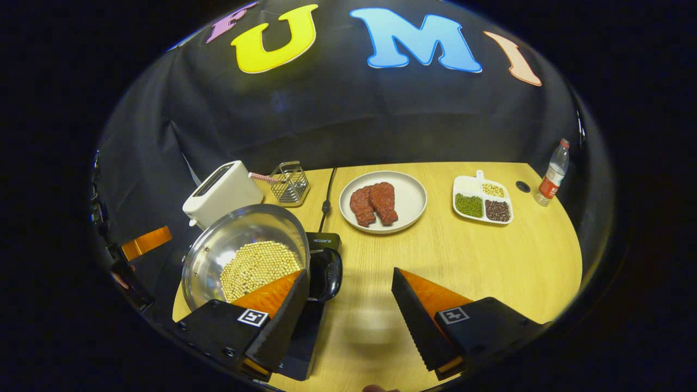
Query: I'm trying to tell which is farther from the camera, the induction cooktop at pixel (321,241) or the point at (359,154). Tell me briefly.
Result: The point at (359,154) is the more distant one.
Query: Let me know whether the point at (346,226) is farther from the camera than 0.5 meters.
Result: no
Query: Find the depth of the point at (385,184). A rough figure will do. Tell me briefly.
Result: I'd estimate 0.43 meters.
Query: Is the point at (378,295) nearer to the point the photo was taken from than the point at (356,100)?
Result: yes
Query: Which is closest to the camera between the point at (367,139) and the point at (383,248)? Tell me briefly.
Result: The nearer one is the point at (383,248).
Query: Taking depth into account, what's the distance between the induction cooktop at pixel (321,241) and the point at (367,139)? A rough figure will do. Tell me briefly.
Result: Best guess: 0.38 meters.
